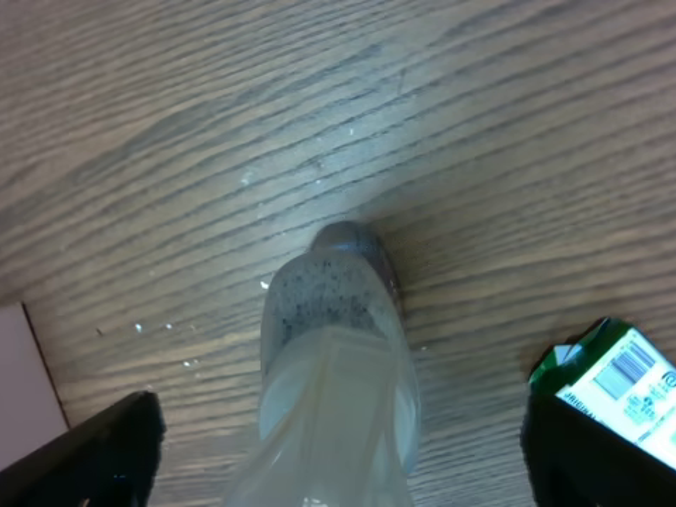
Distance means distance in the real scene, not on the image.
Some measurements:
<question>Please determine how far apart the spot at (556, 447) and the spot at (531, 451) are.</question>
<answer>12 millimetres</answer>
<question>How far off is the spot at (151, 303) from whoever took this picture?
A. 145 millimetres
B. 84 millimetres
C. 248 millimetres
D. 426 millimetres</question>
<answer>C. 248 millimetres</answer>
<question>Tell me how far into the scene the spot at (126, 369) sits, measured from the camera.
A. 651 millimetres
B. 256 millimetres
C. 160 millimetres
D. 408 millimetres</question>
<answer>B. 256 millimetres</answer>
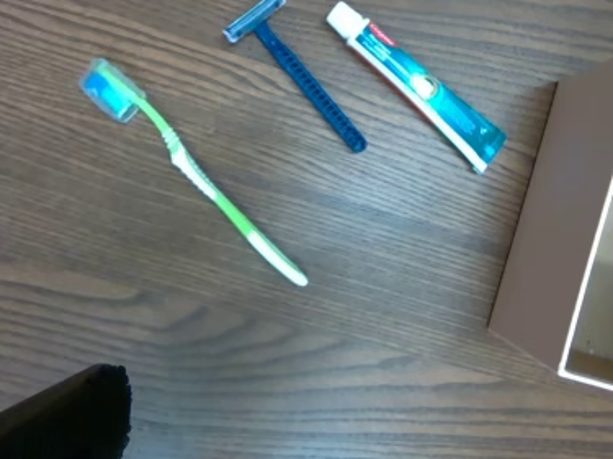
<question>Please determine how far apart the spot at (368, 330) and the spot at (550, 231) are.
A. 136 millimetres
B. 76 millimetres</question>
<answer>A. 136 millimetres</answer>
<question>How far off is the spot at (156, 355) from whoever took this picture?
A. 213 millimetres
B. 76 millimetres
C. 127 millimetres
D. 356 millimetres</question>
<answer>D. 356 millimetres</answer>
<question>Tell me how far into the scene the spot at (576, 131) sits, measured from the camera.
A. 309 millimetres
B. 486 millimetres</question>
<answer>A. 309 millimetres</answer>
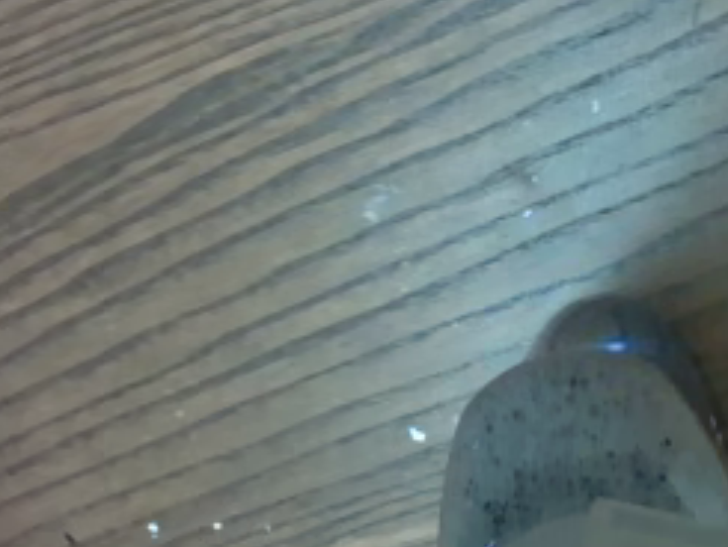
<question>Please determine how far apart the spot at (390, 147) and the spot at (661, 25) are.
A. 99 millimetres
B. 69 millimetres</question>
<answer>B. 69 millimetres</answer>
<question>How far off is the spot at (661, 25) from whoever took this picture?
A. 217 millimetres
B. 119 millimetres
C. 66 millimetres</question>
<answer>A. 217 millimetres</answer>
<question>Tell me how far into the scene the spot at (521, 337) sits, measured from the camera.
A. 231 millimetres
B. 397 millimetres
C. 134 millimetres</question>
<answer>A. 231 millimetres</answer>
